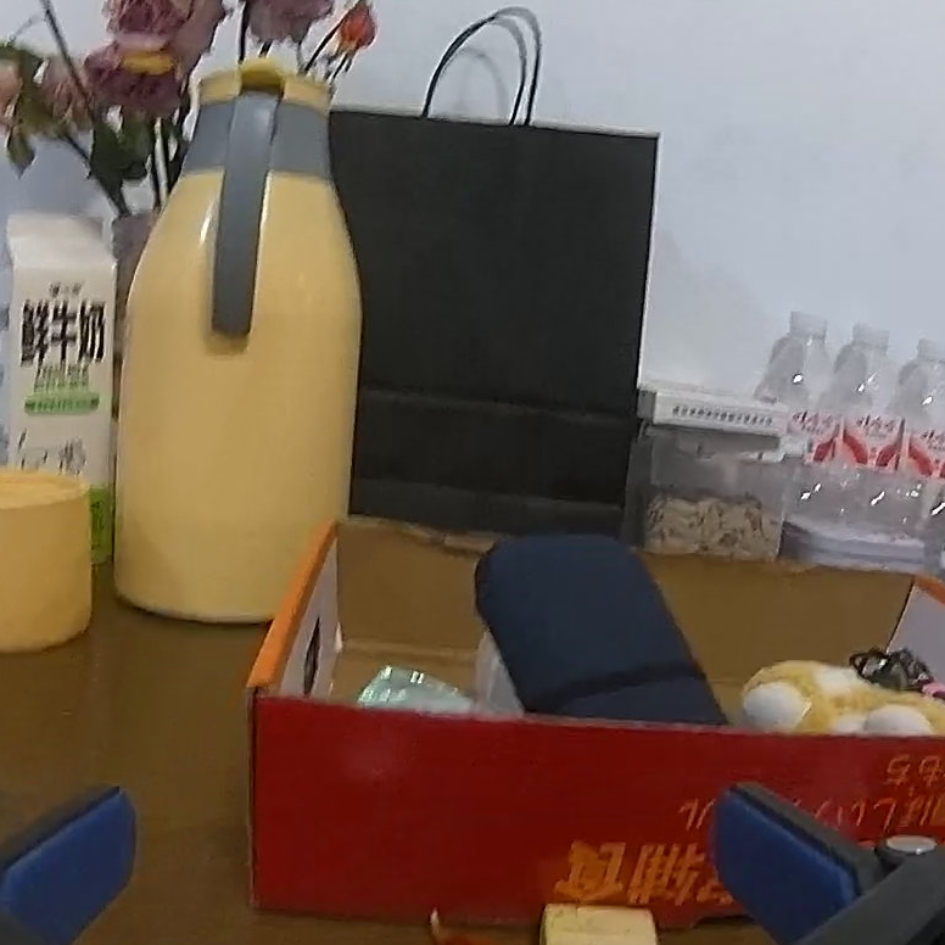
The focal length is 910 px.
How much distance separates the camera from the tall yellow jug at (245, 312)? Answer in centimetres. 43.5 centimetres
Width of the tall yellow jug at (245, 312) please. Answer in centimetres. 13.1 centimetres
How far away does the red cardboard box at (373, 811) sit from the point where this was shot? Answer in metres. 0.234 metres
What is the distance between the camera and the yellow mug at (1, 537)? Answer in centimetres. 40.2 centimetres
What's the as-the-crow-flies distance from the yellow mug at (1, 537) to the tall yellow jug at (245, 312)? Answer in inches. 6.4 inches
